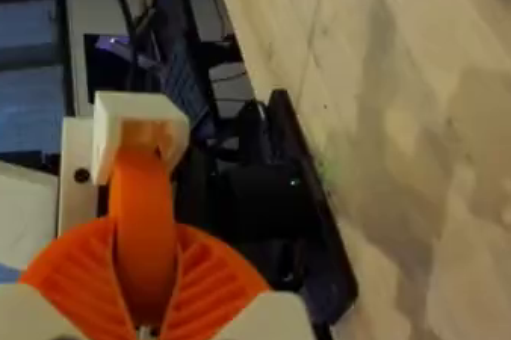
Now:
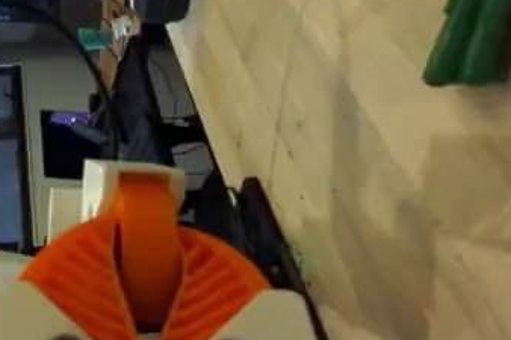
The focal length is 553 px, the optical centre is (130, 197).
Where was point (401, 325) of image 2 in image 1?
[412, 231]
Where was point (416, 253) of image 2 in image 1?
[429, 156]
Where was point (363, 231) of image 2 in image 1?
[381, 138]
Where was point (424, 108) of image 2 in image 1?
[445, 1]
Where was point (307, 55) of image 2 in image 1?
out of view
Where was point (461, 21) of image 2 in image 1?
out of view
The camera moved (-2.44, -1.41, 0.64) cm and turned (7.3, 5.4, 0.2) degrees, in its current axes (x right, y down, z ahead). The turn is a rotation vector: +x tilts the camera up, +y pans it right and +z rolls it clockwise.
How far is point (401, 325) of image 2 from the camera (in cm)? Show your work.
Same point in image 1: (412, 231)
Lens distortion: small
With the camera's turn undone = (412, 231) rotated by (-7.3, -5.4, -0.2) degrees = (353, 299)
Parallax in x = 353 - 401 = -48 px
Pixels from centre = 353 - 130 = 223 px
Depth = (focal length × move right - pixels from centre × move ahead) / parallax = (553 × (-2.44) - 223 × 0.64) / (-48) = (-1349.32 - 142.72) / (-48) = -1492.04 / (-48) = 31.1 cm
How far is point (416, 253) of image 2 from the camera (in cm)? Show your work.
Same point in image 1: (429, 156)
Lens distortion: small
With the camera's turn undone = (429, 156) rotated by (-7.3, -5.4, -0.2) degrees = (364, 226)
Parallax in x = 364 - 416 = -52 px
Pixels from centre = 364 - 130 = 234 px
Depth = (focal length × move right - pixels from centre × move ahead) / parallax = (553 × (-2.44) - 234 × 0.64) / (-52) = (-1349.32 - 149.76) / (-52) = -1499.08 / (-52) = 28.8 cm
